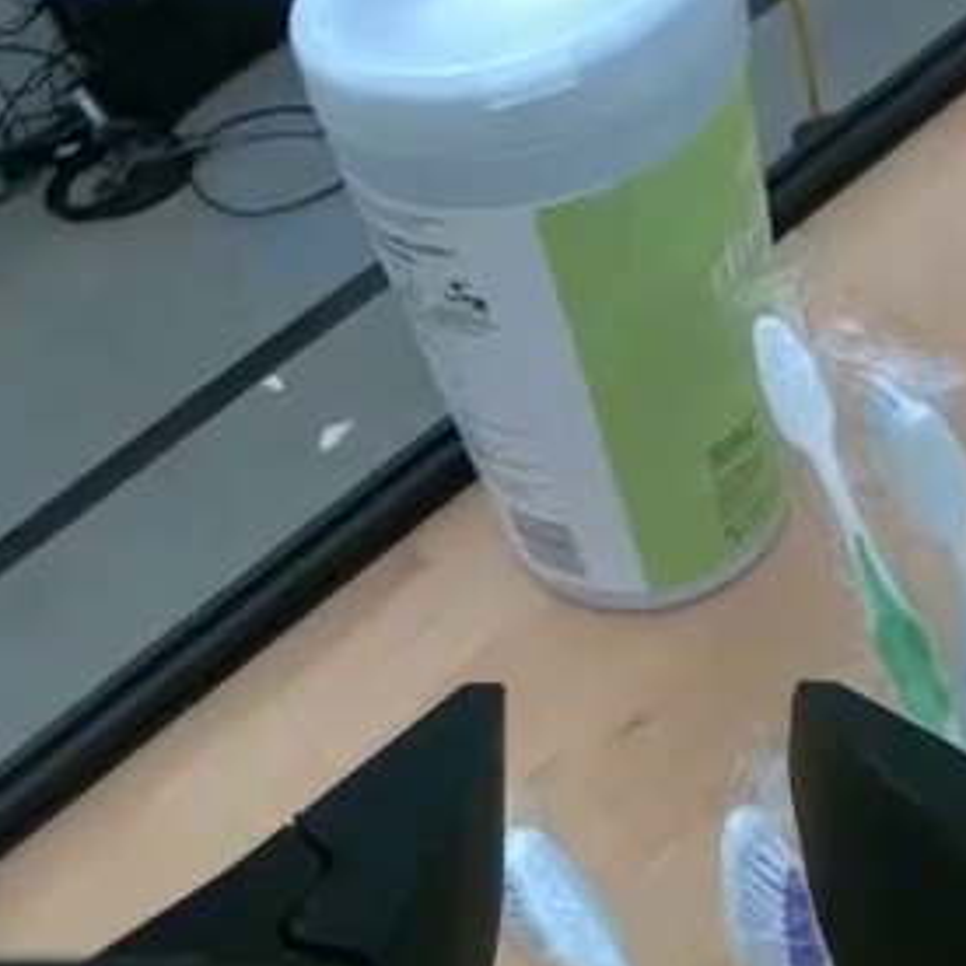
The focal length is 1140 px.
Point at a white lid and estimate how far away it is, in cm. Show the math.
Location: (516, 1)
Edges: (292, 19), (743, 19)
Size in the image = 743 - 292 = 451 px
True size ≈ 10.3 cm
Depth = focal length · true size / size in the image = 1140 · 10.3 / 451 = 26.0 cm
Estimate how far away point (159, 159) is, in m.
2.225
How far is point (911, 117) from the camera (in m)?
0.497
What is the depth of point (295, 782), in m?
0.393
